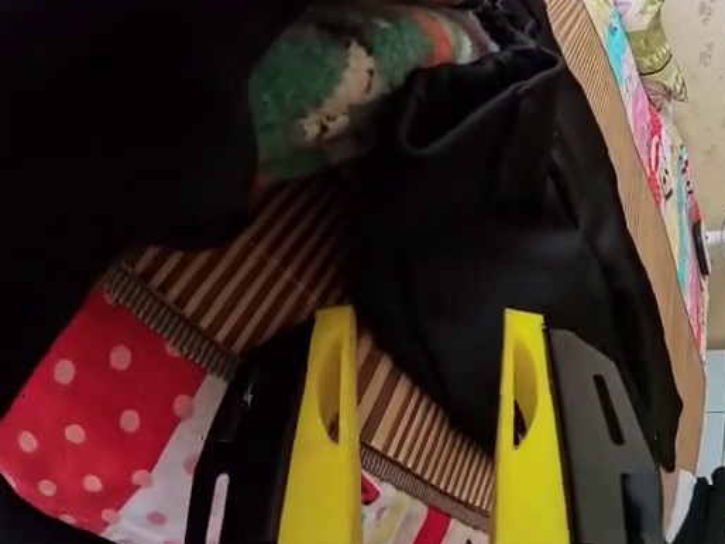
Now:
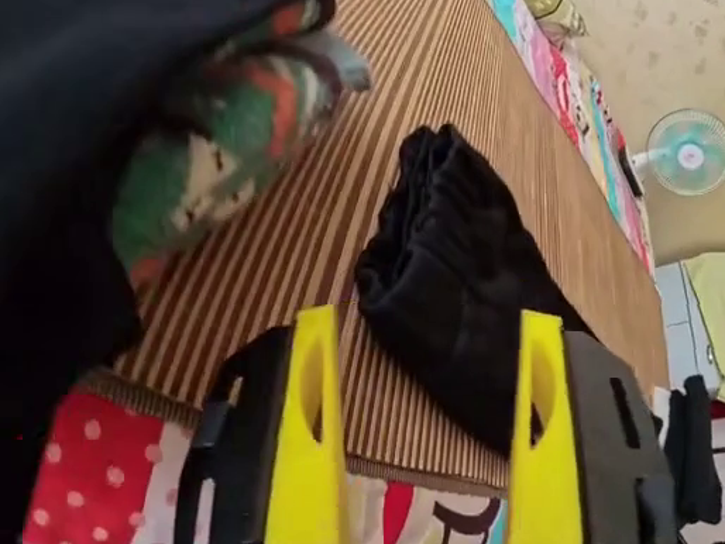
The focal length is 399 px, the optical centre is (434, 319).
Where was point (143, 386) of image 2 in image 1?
[193, 325]
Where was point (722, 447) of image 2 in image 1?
out of view
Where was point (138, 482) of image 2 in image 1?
[157, 437]
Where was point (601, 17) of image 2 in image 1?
[702, 87]
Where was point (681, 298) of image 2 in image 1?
[724, 387]
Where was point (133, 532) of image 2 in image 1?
[134, 491]
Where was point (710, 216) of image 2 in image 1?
out of view
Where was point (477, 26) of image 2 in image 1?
[590, 65]
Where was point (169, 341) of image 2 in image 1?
[238, 284]
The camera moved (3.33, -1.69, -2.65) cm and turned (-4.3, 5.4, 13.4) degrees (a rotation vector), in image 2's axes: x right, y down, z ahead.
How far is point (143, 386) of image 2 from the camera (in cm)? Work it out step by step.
In image 1: (193, 325)
Lens distortion: too large to triangulate
Depth by eye ~ 16.7 cm
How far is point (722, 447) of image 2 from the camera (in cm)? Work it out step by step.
In image 1: out of view, so can't triangulate
Depth by eye ~ 211.3 cm
